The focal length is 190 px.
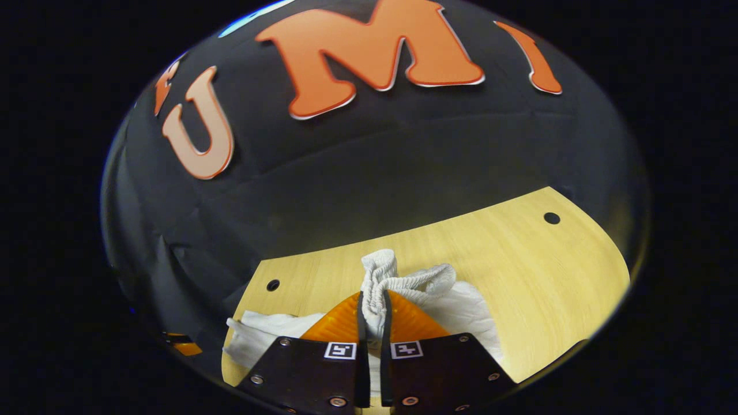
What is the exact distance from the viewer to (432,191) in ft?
1.14

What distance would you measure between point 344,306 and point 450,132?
12.78 inches

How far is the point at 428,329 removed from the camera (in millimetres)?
80

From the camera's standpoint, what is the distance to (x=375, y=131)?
27.5cm

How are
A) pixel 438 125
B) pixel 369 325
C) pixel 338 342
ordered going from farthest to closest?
1. pixel 438 125
2. pixel 369 325
3. pixel 338 342

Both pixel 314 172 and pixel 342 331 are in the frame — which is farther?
pixel 314 172

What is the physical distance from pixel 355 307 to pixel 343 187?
0.915 feet

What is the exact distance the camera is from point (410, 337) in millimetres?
74

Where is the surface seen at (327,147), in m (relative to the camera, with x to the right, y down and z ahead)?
(-0.065, -0.150, 0.296)

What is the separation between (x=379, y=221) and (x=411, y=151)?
0.570 feet

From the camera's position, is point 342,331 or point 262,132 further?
point 262,132

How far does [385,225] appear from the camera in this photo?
402 millimetres

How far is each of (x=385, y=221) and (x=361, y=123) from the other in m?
0.23

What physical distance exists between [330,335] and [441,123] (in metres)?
0.34

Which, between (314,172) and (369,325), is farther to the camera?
(314,172)

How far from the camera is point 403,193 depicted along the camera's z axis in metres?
0.35

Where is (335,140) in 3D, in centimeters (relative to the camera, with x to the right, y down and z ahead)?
(-4.9, -16.0, 28.7)

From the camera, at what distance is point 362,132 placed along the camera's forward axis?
276 millimetres

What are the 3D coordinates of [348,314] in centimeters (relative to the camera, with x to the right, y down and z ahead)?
(-1.0, 5.8, 9.9)

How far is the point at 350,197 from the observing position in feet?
1.19

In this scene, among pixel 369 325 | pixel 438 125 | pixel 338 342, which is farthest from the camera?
pixel 438 125

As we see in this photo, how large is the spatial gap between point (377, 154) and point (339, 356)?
1.035 feet

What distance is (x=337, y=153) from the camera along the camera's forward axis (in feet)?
0.99
